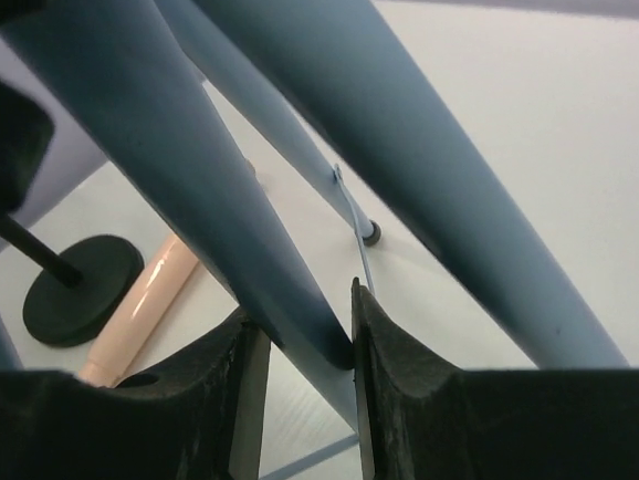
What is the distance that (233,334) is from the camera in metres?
0.103

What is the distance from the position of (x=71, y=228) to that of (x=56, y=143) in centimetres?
14.0

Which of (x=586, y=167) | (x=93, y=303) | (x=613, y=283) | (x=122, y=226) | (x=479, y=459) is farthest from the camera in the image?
(x=122, y=226)

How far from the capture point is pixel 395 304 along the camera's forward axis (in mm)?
312

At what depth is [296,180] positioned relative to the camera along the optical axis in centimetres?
42.0

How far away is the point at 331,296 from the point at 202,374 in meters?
0.255

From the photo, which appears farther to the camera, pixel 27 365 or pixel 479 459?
pixel 27 365

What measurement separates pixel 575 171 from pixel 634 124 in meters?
0.070

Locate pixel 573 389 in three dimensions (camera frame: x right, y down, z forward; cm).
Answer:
(2.1, 1.2, 3.5)

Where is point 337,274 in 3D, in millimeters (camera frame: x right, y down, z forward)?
(14, 27, 342)

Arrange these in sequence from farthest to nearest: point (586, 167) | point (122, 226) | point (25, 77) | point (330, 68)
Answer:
point (25, 77)
point (122, 226)
point (586, 167)
point (330, 68)

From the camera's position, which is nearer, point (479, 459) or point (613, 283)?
point (479, 459)

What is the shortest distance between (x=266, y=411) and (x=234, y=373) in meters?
0.030

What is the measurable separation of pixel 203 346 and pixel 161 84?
0.179 feet

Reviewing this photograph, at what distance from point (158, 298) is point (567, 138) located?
0.364m

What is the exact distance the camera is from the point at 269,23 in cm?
6.7

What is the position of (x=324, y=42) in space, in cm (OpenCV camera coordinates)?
(0.1, -3.2, 6.9)

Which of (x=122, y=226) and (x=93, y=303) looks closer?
(x=93, y=303)

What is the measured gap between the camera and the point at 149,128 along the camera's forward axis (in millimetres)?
77

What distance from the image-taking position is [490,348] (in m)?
0.274

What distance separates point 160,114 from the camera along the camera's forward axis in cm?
7.7

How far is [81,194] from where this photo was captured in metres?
0.513

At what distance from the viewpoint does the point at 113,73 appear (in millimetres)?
71
